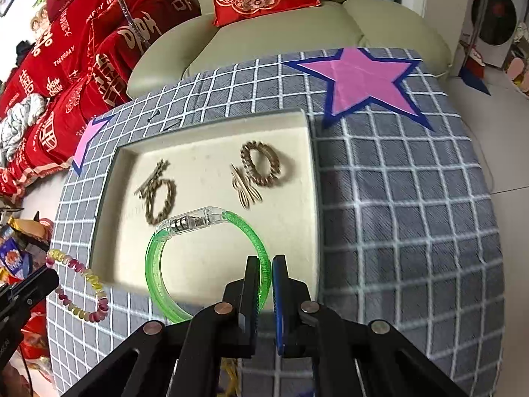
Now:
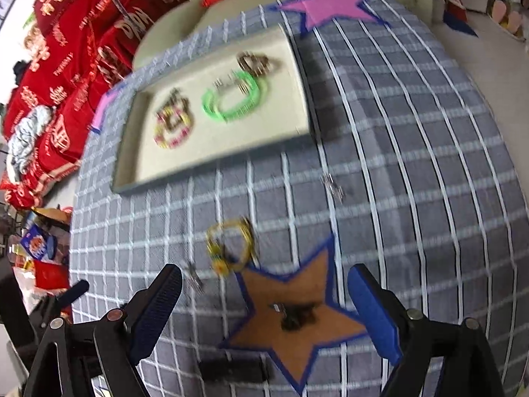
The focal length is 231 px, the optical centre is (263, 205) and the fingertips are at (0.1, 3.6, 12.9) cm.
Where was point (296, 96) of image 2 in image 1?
[306, 227]
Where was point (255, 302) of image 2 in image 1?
out of view
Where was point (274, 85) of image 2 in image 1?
[282, 204]
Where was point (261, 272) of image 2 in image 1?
out of view
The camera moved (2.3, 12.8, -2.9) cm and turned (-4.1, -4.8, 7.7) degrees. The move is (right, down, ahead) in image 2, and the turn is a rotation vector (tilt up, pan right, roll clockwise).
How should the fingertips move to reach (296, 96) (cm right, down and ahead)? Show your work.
Match in image 1: (306, 227)
Lens distortion: too large to triangulate
Depth ≈ 24.9 cm
Right of the camera ≈ 3.9 cm
Down from the camera ≈ -12.8 cm
From the fingertips = (right, down, depth) − fingertips = (3.9, -12.8, 24.9) − (0.1, 3.6, 12.9) = (3.8, -16.4, 12.0) cm
Between the fingers? no
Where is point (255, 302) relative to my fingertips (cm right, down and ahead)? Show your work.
Match in image 1: out of view, so can't triangulate
Depth ≈ 21.0 cm
Right of the camera ≈ -0.8 cm
Down from the camera ≈ 9.5 cm
From the fingertips = (right, down, depth) − fingertips = (-0.8, 9.5, 21.0) − (0.1, 3.6, 12.9) = (-0.9, 5.9, 8.1) cm
Between the fingers? no
